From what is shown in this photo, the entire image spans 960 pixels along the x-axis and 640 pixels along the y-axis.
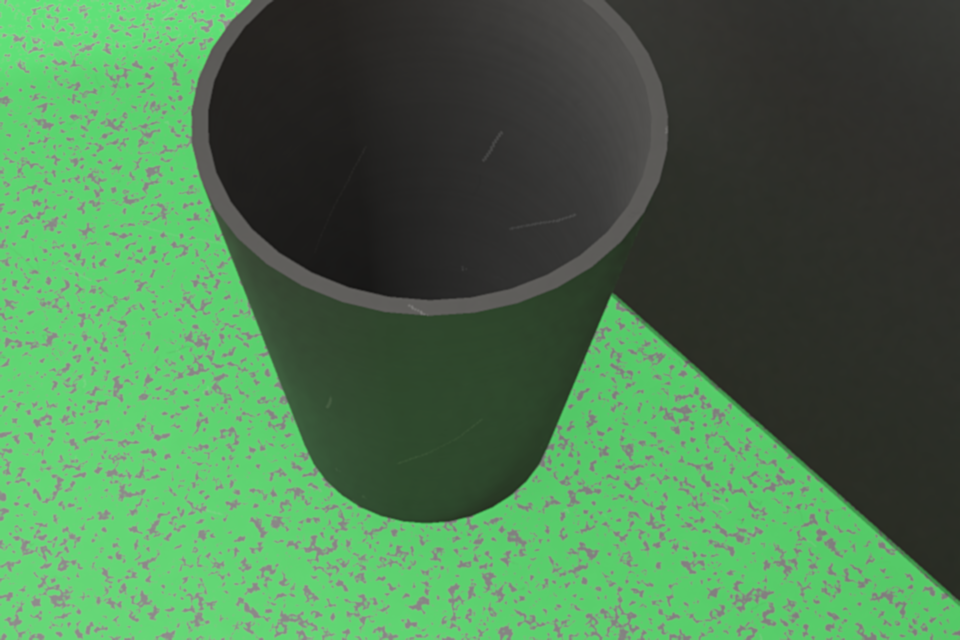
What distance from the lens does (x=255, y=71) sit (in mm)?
328

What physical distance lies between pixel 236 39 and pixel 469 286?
0.11 m

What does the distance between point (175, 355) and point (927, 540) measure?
299 mm

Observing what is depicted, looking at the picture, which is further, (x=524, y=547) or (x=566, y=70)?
(x=524, y=547)

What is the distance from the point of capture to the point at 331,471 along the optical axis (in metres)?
0.38

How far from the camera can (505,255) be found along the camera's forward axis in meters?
0.39

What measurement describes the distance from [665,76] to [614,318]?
15.0 cm

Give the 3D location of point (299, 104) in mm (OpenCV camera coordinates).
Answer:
(-37, -44, 347)

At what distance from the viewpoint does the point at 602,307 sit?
0.33 metres

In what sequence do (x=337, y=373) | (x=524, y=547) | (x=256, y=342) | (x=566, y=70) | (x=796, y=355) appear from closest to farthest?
(x=337, y=373)
(x=566, y=70)
(x=524, y=547)
(x=256, y=342)
(x=796, y=355)

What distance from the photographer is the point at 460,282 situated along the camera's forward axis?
40.7 centimetres

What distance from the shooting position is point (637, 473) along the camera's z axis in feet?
1.30

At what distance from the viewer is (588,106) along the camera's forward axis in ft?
1.12

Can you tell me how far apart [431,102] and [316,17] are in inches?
1.50

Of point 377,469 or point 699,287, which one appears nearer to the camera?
point 377,469

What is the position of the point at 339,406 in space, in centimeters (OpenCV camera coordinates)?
(-2.8, 1.7, 33.4)

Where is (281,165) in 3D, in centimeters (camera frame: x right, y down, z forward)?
(-4.1, -3.2, 35.2)

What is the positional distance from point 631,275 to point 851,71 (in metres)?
0.18

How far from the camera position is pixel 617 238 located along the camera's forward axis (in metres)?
0.30

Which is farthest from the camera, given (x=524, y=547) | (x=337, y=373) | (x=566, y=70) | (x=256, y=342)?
(x=256, y=342)

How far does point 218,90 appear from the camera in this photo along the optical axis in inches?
12.39

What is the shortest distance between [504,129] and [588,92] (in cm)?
3.1
